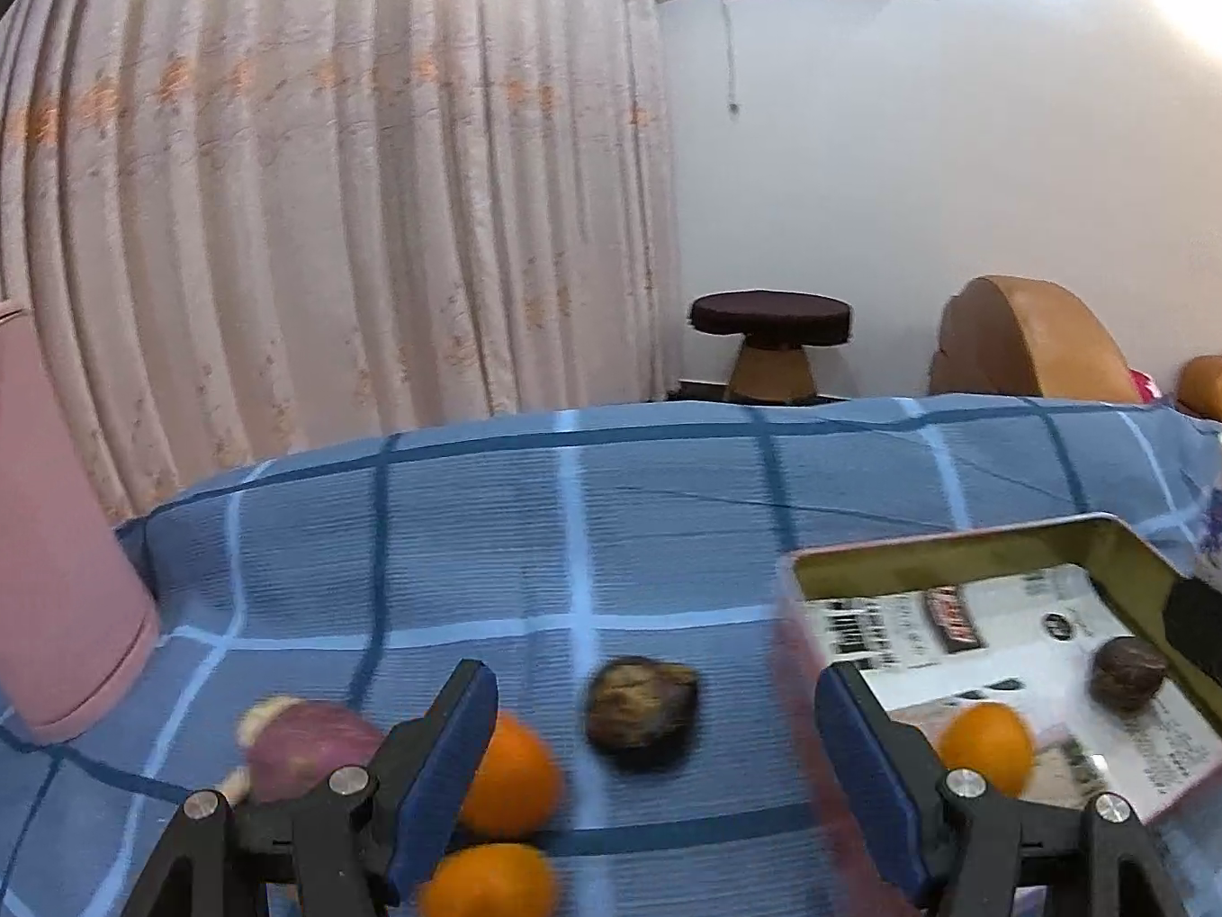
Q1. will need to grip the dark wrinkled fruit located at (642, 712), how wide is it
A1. 4 cm

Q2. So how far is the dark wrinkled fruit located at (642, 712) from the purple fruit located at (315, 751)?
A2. 10 cm

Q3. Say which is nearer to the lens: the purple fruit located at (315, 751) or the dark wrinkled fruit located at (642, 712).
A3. the purple fruit

